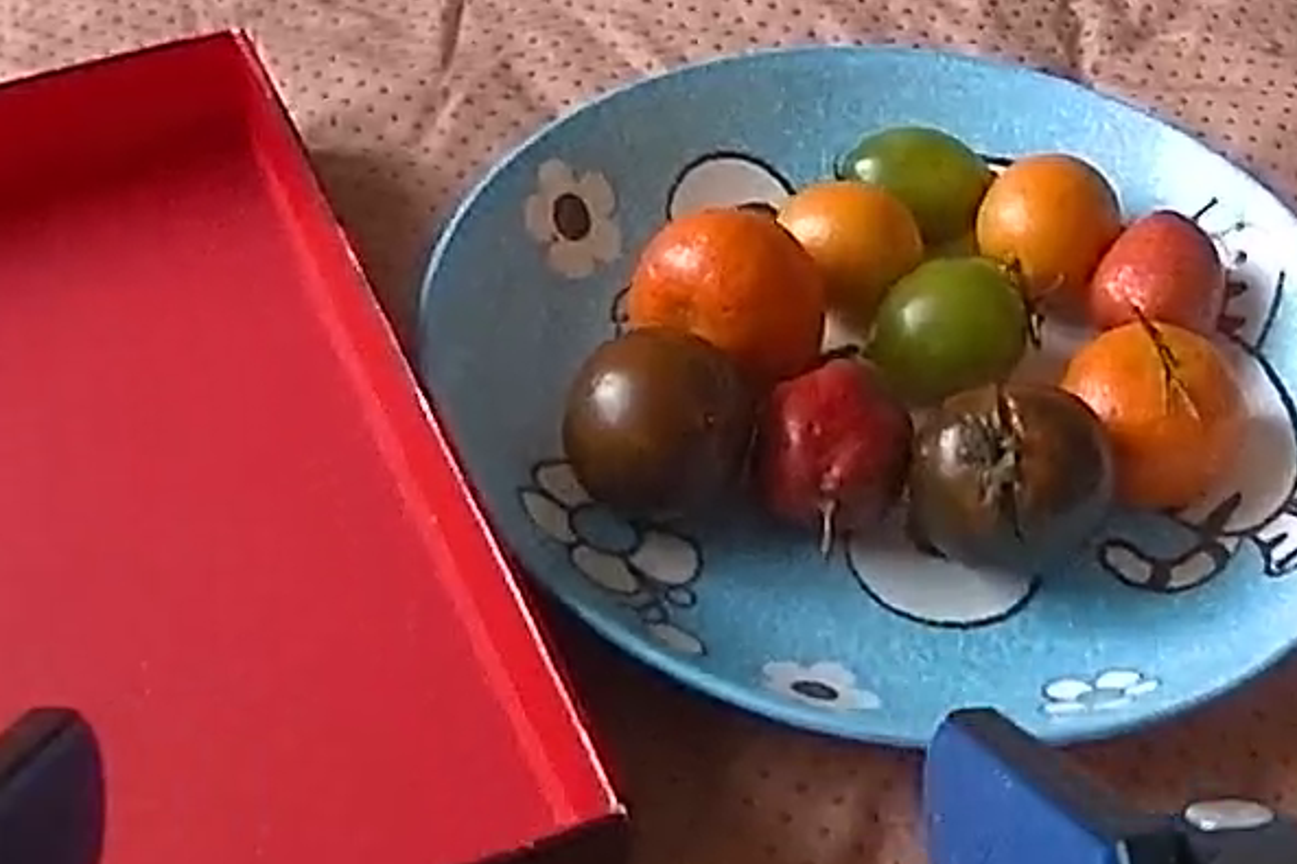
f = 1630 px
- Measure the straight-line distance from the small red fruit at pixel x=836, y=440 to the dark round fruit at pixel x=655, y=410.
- Around 3.5 centimeters
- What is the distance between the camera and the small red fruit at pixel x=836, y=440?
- Around 30.0 centimeters
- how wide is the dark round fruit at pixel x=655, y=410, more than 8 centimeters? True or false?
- False
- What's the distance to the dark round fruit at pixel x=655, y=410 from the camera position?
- Around 30.3 centimeters
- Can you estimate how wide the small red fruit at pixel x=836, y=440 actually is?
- Around 3.1 centimeters
